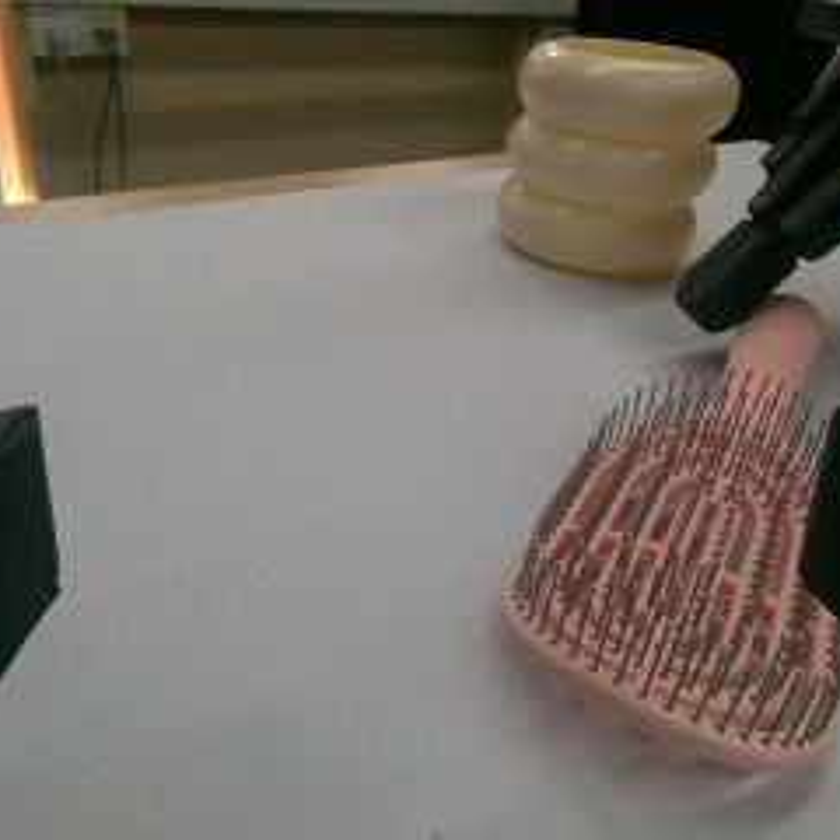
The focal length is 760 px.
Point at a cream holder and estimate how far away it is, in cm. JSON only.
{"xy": [628, 99], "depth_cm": 33.4}
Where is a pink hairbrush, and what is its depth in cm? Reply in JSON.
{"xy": [659, 603], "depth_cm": 17.9}
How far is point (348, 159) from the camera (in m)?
1.77
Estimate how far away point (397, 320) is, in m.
0.34
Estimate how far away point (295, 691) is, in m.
0.17
